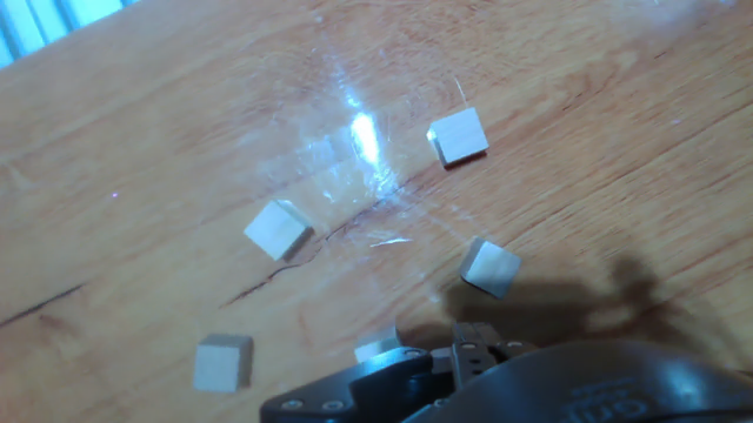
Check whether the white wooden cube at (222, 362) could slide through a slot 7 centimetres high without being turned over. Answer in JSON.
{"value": true}
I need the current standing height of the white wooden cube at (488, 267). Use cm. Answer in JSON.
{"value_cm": 2.8}
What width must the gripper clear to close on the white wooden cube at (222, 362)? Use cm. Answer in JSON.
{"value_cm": 3.7}
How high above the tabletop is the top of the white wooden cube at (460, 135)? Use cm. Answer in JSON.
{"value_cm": 3.1}
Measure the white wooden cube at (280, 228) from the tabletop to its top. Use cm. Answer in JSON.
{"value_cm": 3.0}
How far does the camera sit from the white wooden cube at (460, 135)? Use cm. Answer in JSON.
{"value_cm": 35.1}
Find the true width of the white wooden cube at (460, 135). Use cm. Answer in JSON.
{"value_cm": 3.3}
